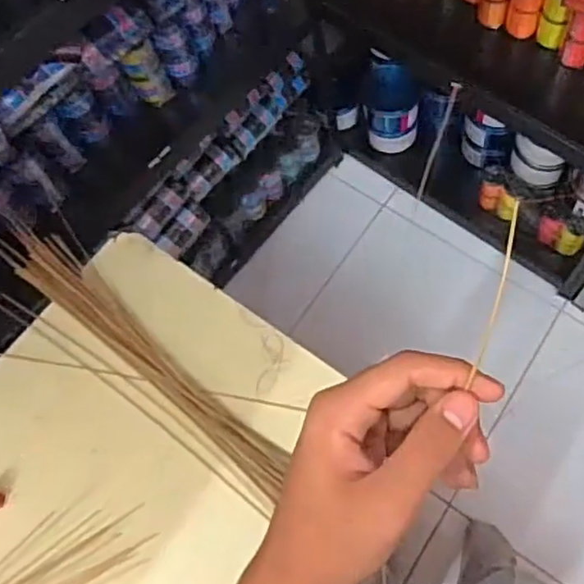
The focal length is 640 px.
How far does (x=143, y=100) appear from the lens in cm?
107.9

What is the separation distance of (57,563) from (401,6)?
1.07 meters

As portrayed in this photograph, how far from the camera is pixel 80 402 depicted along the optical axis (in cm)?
77.0

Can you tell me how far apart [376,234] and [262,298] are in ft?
1.04

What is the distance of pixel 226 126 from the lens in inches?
48.27

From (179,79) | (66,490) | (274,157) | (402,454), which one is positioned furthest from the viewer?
(274,157)

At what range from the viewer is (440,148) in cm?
147.0

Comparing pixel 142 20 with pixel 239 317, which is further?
pixel 142 20

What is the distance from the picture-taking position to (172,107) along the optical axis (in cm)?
110.8

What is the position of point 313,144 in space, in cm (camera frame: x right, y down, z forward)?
(5.7, -35.7, 151.2)

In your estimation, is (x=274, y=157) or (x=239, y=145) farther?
(x=274, y=157)

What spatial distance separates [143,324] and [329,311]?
0.83m

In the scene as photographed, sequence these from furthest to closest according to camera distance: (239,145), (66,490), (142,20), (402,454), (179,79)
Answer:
1. (239,145)
2. (179,79)
3. (142,20)
4. (66,490)
5. (402,454)

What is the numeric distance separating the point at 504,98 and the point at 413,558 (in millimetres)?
936

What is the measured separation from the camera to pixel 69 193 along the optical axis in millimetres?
1099

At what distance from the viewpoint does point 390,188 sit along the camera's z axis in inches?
62.05

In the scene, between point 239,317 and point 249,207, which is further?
point 249,207

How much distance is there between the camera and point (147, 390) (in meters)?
0.76

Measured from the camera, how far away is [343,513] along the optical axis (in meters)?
0.30

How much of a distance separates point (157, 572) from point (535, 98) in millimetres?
965

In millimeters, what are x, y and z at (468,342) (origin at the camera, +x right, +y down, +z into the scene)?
(441, 122, 1543)

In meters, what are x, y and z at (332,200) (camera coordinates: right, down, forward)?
(0.105, -0.230, 1.564)

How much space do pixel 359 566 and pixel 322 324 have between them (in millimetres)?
1274
